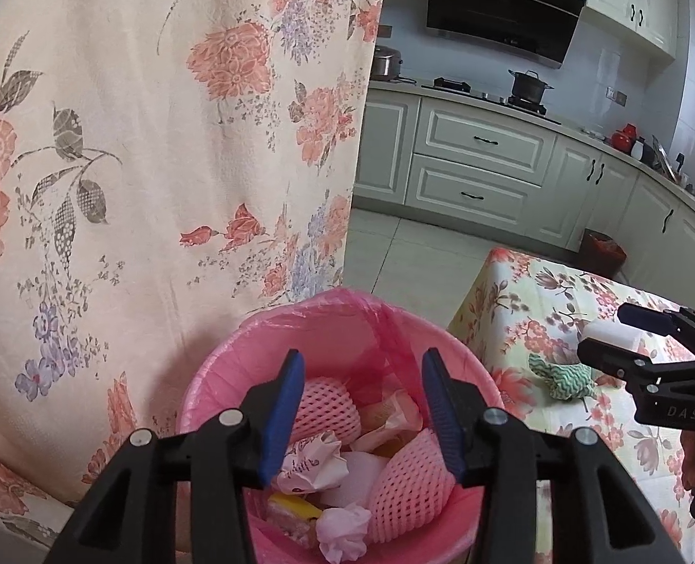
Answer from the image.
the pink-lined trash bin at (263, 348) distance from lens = 271 mm
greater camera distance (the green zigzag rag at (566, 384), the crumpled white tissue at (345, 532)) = the green zigzag rag
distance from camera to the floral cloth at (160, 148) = 174 mm
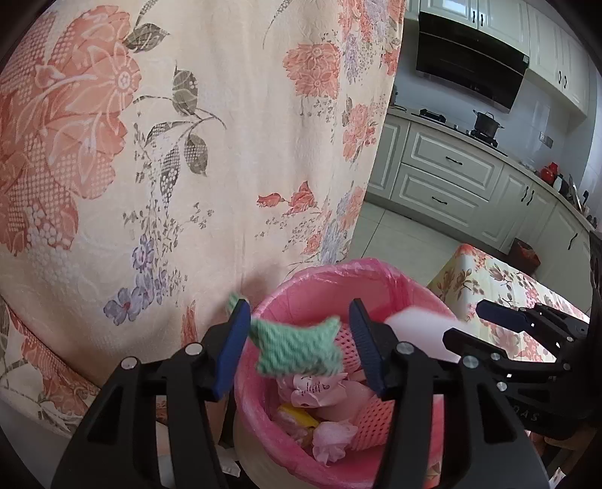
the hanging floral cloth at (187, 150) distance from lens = 127 mm
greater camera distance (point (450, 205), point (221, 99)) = point (450, 205)
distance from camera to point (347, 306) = 292 mm
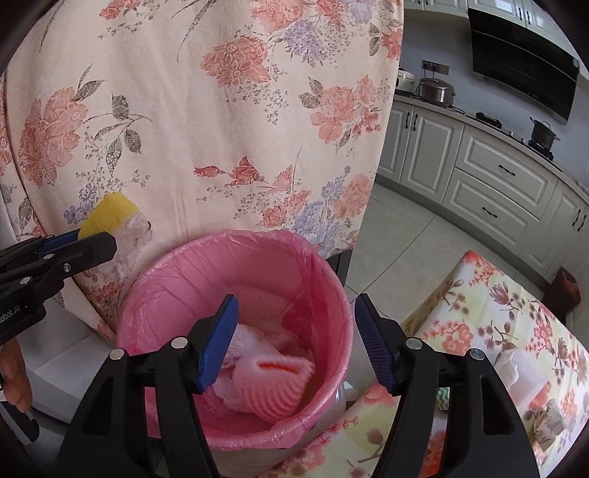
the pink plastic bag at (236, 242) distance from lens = 275 mm
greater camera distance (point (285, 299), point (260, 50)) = point (285, 299)
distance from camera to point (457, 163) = 1157 mm
